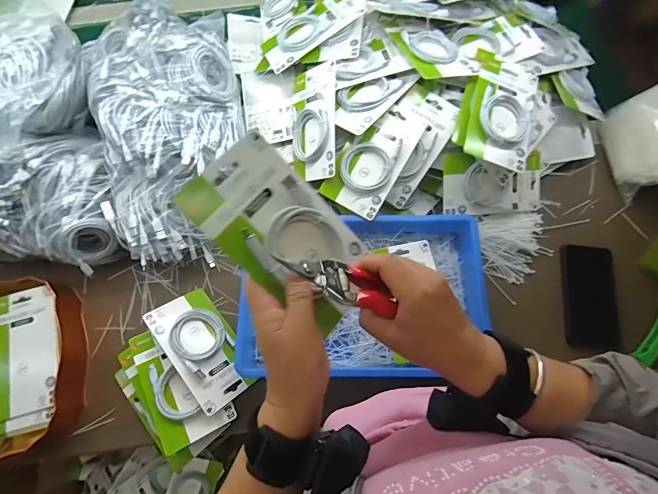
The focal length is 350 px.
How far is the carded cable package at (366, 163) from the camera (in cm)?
55.7
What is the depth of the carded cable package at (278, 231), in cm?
31.4
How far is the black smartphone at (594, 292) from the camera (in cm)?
57.6
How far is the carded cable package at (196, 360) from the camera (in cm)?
54.2
